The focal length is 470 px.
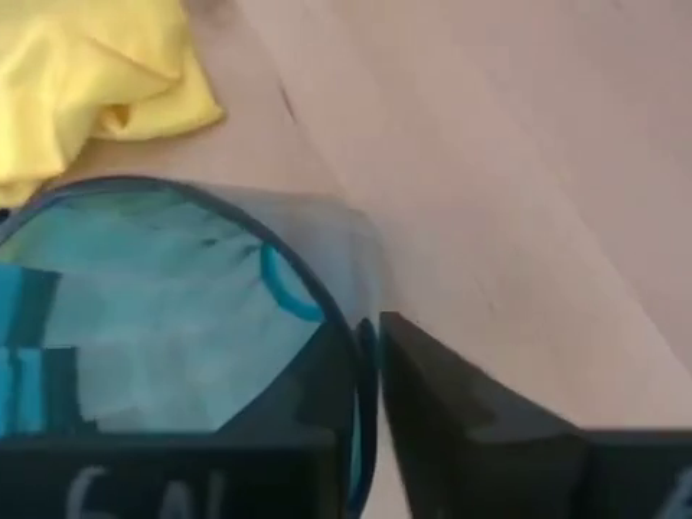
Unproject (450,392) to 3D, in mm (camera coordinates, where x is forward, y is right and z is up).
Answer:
(69, 15, -20)

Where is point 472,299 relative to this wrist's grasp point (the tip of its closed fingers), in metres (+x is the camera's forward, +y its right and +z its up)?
(0.129, 0.058, -0.002)

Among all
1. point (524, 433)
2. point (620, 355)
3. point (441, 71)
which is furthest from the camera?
point (441, 71)

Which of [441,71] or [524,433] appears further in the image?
[441,71]

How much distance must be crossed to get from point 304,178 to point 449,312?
0.366 ft

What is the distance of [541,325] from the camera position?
0.748 feet

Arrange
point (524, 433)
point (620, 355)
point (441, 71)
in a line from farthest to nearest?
point (441, 71)
point (620, 355)
point (524, 433)

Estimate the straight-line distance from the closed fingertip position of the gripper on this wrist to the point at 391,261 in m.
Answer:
0.146

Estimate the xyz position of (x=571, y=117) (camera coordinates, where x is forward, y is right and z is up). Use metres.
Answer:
(0.234, 0.111, 0.070)

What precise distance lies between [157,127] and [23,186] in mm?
137

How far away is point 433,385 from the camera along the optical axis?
0.235 feet

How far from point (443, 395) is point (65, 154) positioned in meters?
0.337

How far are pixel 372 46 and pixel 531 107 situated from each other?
0.095 meters

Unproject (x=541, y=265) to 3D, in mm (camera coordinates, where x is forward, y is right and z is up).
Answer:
(231, 94, -3)

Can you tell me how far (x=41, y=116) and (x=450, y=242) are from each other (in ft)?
0.948

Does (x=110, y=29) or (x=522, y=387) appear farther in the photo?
(x=110, y=29)

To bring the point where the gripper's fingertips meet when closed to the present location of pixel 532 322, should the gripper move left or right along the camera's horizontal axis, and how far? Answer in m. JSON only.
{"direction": "right", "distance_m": 0.084}

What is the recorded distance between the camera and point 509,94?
0.800 feet

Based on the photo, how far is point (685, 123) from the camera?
0.219 meters

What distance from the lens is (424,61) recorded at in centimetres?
26.0

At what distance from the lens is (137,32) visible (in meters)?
0.296

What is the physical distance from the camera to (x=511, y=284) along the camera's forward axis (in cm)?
23.4

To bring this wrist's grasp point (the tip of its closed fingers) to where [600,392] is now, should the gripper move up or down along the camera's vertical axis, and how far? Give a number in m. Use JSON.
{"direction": "down", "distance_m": 0.042}

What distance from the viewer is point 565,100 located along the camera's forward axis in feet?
0.773

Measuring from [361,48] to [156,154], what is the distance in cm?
15.1

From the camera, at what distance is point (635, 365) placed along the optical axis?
21.5cm

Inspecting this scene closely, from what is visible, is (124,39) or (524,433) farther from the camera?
(124,39)
